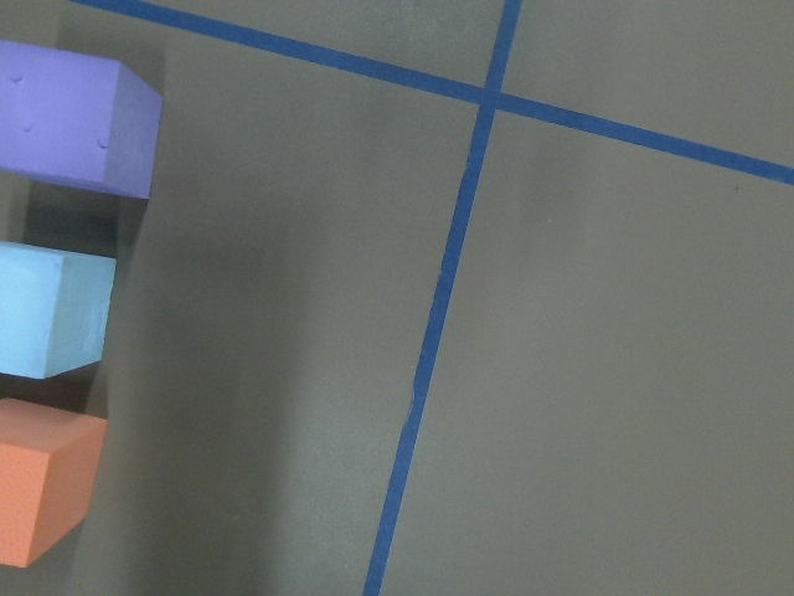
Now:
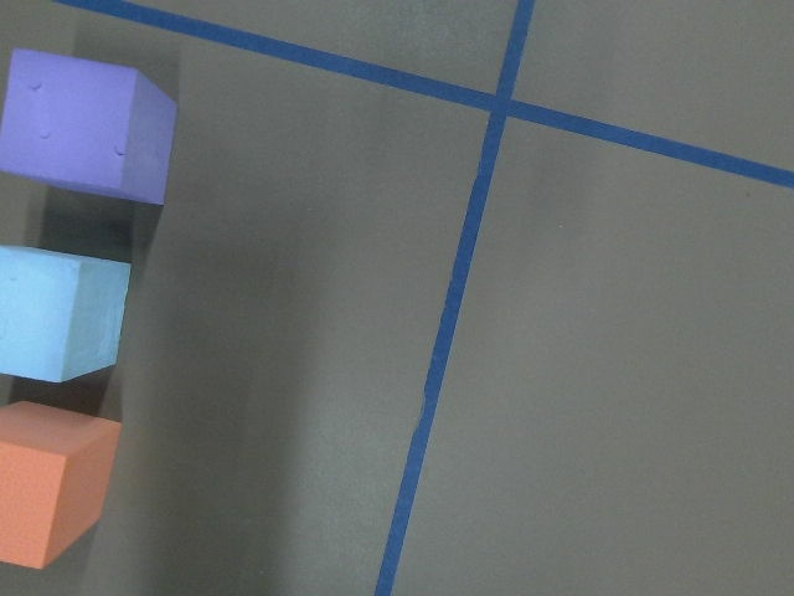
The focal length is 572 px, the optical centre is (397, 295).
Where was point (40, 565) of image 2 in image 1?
[24, 564]
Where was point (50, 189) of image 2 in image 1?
[33, 185]
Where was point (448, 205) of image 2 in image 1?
[437, 199]
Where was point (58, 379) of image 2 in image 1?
[42, 375]
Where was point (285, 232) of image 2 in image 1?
[273, 227]
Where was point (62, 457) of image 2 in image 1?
[46, 454]
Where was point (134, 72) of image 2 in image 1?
[117, 64]
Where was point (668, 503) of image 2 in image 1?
[657, 497]
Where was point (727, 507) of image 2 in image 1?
[716, 500]
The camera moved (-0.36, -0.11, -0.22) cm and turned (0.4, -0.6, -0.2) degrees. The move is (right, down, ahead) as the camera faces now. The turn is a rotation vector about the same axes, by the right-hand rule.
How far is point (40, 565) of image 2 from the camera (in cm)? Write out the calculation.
In image 1: (24, 564)
Lens distortion: small
Without the rotation = (24, 564) rotated by (-0.4, 0.6, 0.2) degrees = (30, 566)
Shift in x = 30 − 40 = -10 px
Pixels from centre = 30 − 397 = -367 px
Depth = (focal length × move right − pixels from centre × move ahead) ÷ shift = (572 × (-0.36) − (-367) × (-0.22)) ÷ (-10) = (-205.92 − 80.74) ÷ (-10) = -286.66 ÷ (-10) = 28.7 cm
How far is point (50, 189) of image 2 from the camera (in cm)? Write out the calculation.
In image 1: (33, 185)
Lens distortion: small
Without the rotation = (33, 185) rotated by (-0.4, 0.6, 0.2) degrees = (42, 189)
Shift in x = 42 − 50 = -8 px, too small to triangulate
Estimated depth ≈ 34.1 cm
